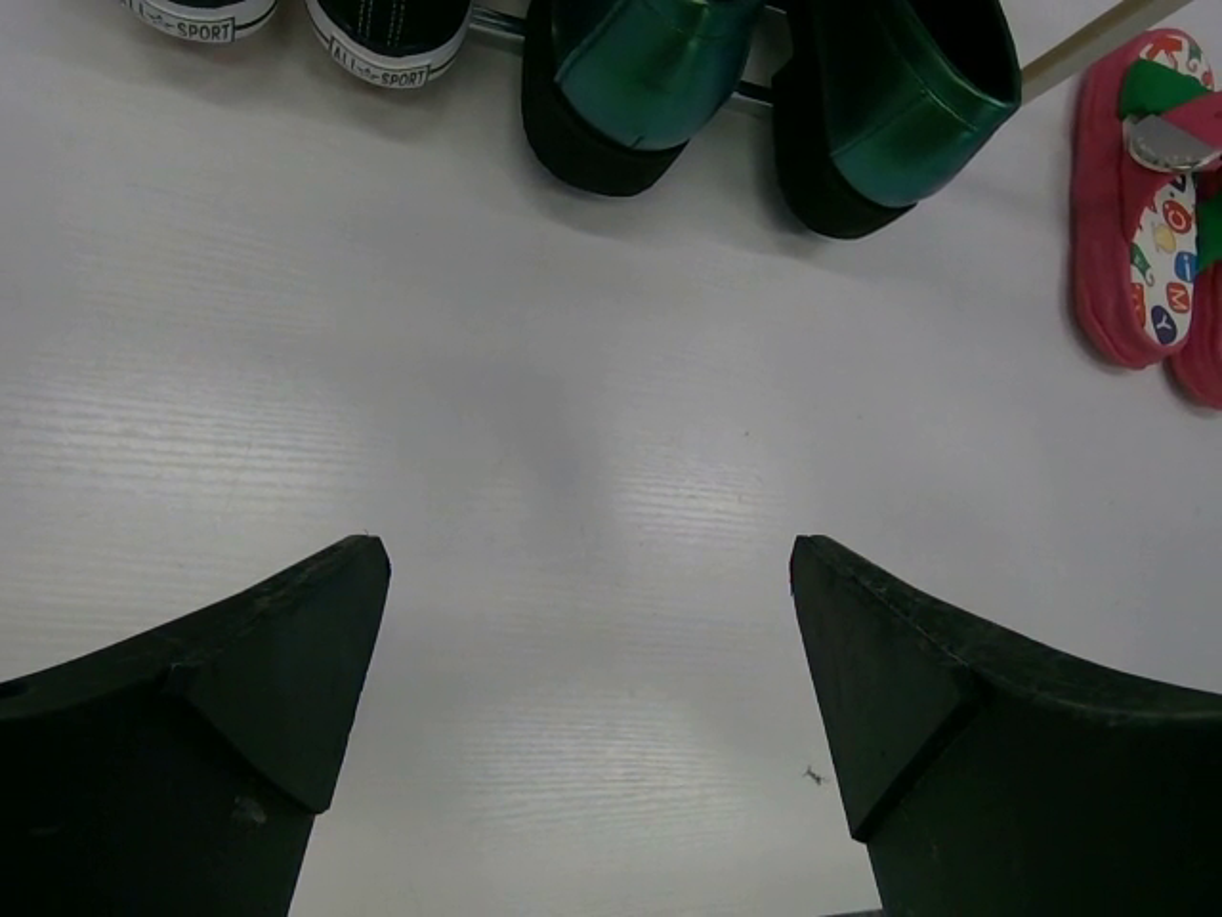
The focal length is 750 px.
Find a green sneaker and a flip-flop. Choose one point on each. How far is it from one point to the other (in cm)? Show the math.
Green sneaker: pixel (625, 77), depth: about 27.8 cm
Flip-flop: pixel (1135, 211), depth: about 48.3 cm
Difference across the image: about 33.7 cm
Depth difference = 48.3 - 27.8 = 20.5 cm
Straight-line distance = sqrt(difference across the image^2 + depth difference^2) = sqrt(33.7^2 + 20.5^2) = 39.4 cm
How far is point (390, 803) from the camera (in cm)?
31.4
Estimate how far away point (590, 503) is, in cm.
36.2
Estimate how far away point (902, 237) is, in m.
0.46
